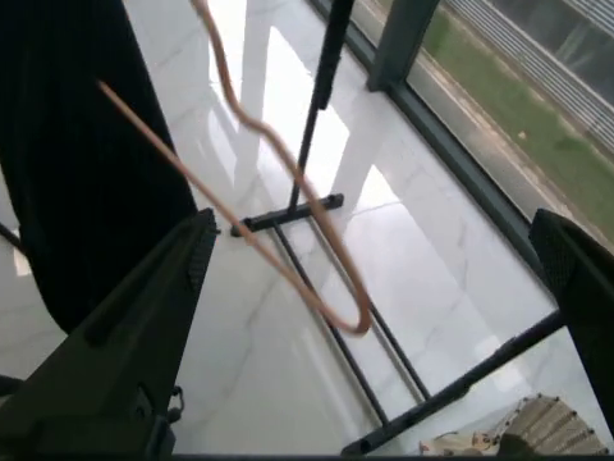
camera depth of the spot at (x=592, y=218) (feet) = 4
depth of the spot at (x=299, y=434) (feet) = 3
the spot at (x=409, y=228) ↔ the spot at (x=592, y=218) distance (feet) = 2
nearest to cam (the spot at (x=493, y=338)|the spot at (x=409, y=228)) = spot at (x=493, y=338)
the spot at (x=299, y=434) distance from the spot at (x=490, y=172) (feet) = 4
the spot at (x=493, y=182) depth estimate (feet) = 5
